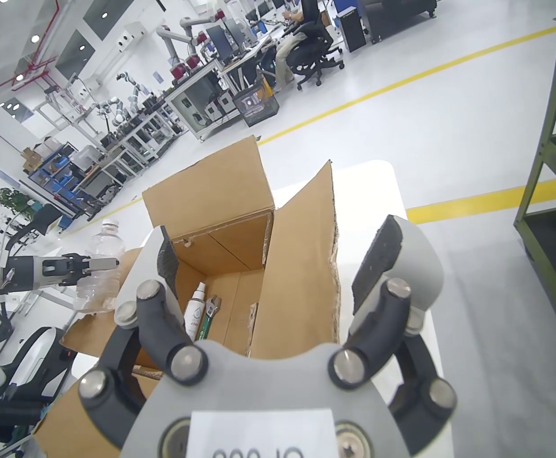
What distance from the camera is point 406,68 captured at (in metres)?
1.82

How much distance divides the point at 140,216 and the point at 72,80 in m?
4.93

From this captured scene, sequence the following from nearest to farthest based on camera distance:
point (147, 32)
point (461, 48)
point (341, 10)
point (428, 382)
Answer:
point (428, 382) → point (461, 48) → point (341, 10) → point (147, 32)

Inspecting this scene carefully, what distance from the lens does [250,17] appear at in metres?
4.12

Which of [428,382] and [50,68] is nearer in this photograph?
[428,382]

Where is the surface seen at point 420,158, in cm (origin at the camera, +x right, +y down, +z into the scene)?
(81.0, -40.4, 118.2)

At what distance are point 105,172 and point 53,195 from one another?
3.827 ft

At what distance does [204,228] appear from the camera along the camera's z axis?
0.38m

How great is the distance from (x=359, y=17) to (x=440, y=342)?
3.53 m

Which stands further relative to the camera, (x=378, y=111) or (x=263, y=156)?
(x=263, y=156)

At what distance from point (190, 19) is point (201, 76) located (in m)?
0.95

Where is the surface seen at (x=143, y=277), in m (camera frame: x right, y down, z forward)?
(-0.057, 0.020, 0.089)

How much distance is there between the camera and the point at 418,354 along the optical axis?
2.98 inches

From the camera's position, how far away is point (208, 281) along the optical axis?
53.0cm

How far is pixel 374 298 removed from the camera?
78 millimetres

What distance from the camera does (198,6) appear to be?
417.4 centimetres

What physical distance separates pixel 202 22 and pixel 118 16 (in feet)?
11.80

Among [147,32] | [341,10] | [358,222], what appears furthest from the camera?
[147,32]

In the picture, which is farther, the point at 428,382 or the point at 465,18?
the point at 465,18

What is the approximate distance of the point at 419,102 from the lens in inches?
57.41

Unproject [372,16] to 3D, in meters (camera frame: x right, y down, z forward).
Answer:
(1.128, -2.517, 2.247)

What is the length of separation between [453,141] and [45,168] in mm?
6480

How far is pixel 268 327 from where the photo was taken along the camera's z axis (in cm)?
21.1
